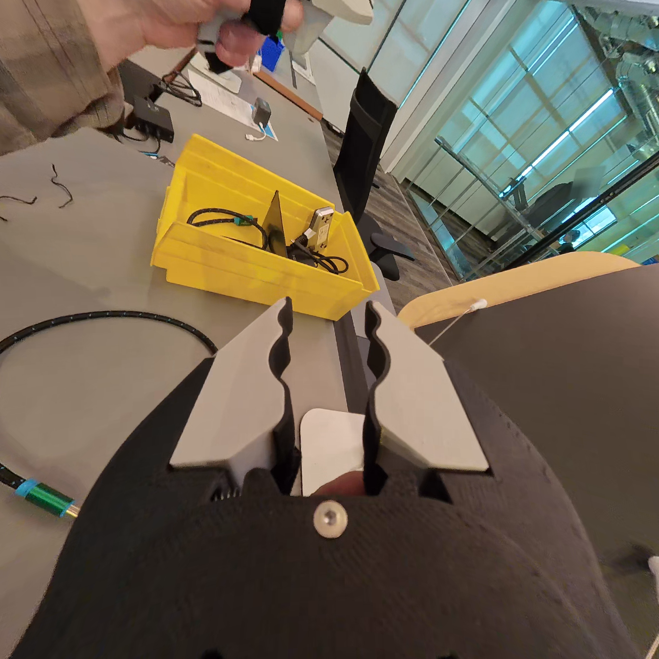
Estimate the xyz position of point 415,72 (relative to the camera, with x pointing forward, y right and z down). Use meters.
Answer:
(4.073, 1.262, -3.785)

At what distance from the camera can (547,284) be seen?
0.855ft

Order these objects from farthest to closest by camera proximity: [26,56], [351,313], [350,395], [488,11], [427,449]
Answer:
[488,11]
[351,313]
[350,395]
[26,56]
[427,449]

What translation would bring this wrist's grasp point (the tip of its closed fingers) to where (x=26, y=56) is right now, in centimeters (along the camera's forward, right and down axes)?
(2.5, -19.5, -16.1)

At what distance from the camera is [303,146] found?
43.94 inches

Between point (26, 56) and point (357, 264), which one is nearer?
point (26, 56)

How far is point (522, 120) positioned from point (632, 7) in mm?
2197

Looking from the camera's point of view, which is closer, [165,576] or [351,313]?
[165,576]

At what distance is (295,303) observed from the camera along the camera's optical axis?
1.388 feet

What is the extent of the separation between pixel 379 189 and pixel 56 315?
14.024 ft

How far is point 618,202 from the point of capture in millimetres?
3835

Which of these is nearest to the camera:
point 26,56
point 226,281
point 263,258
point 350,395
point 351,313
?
point 26,56

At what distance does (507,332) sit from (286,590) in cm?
26.0

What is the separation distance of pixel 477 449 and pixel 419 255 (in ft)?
11.493

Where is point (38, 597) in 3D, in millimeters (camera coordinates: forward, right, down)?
(171, -180, 166)

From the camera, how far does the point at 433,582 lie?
4.3 centimetres

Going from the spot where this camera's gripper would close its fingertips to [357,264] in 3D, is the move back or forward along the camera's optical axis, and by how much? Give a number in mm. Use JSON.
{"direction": "forward", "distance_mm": 324}

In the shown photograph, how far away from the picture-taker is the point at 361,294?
42.4 cm

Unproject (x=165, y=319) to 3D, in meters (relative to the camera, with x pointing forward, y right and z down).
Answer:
(0.313, -0.186, -0.012)

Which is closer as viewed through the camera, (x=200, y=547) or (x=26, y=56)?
(x=200, y=547)

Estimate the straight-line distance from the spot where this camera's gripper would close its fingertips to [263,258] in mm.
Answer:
210

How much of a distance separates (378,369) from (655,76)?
5951mm

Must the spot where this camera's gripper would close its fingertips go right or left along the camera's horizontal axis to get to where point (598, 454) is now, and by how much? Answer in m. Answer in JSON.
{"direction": "right", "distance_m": 0.181}

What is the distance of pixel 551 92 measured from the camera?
415.3cm

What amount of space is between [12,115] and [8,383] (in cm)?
19.9

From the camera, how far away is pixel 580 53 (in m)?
3.842

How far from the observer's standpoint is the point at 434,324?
26.1 centimetres
